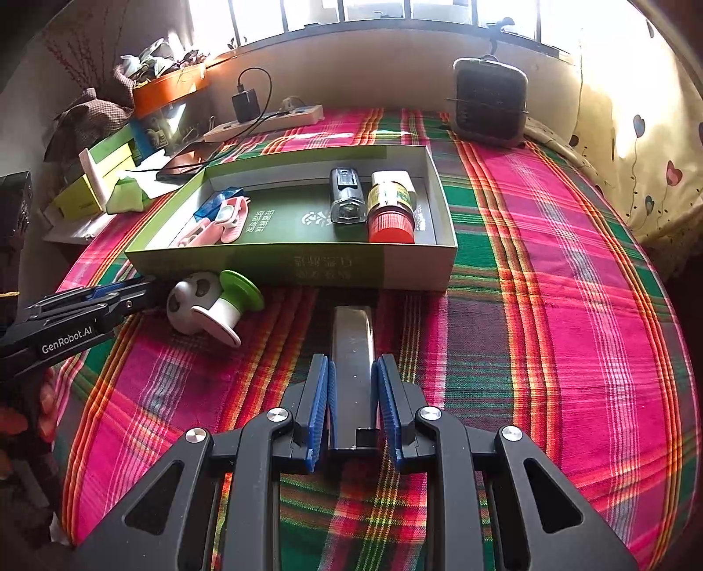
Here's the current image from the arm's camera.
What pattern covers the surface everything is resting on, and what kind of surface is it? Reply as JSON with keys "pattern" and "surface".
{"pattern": "plaid", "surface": "cloth-covered table"}

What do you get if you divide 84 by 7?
12

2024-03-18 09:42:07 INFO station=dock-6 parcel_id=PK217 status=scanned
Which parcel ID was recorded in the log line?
The recorded parcel ID was PK217.

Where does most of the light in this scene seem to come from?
The bright window at the back

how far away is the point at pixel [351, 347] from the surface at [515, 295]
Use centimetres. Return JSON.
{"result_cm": 10.7}

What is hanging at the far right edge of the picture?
It is a pale curtain printed with hearts.

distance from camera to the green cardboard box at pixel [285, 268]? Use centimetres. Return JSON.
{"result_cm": 15.2}

